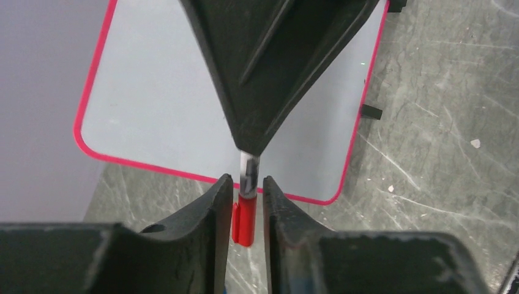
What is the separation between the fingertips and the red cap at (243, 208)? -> 0.7 inches
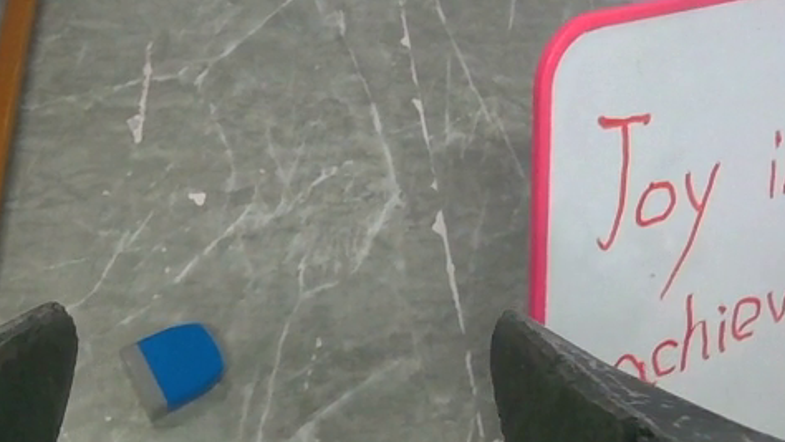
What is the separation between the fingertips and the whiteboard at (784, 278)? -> 13.5 inches
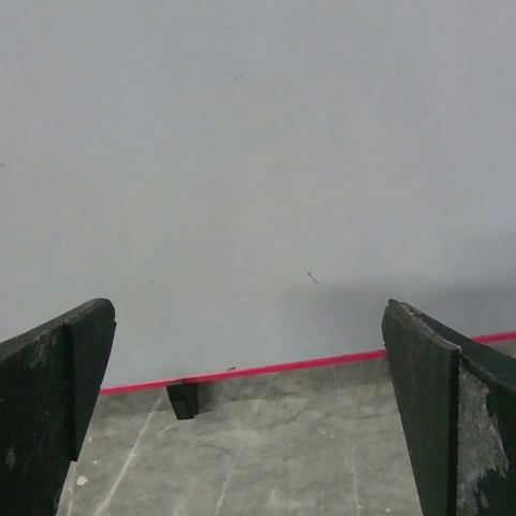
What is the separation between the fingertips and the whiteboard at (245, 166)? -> 5.4 inches
